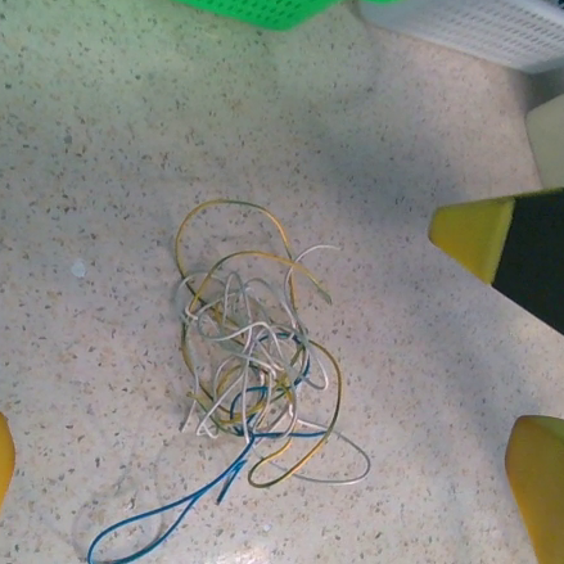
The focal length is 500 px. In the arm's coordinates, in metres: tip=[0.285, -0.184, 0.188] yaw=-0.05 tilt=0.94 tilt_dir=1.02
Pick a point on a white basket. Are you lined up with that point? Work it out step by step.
White basket: pixel (531, 10)
Spot straight below the gripper: (53, 426)
Offset right in the picture: about 0.280 m
Offset up in the picture: about 0.297 m
Picture right, in the arm's axes = (cos(yaw), sin(yaw)) = (cos(-0.05), sin(-0.05)) = (0.999, -0.050)
Picture up, in the arm's axes = (-sin(yaw), cos(yaw)) = (0.050, 0.999)
Move = offset right * picture right + offset up * picture up = 0.280 * (0.999, -0.050) + 0.297 * (0.050, 0.999) = (0.295, 0.283) m
New position = tip + move = (0.285, -0.184) + (0.295, 0.283) = (0.580, 0.099) m
Length of the move = sqrt(0.295^2 + 0.283^2) = 0.409 m
Lined up (within 0.02 m)? 0.409 >= 0.02, so no
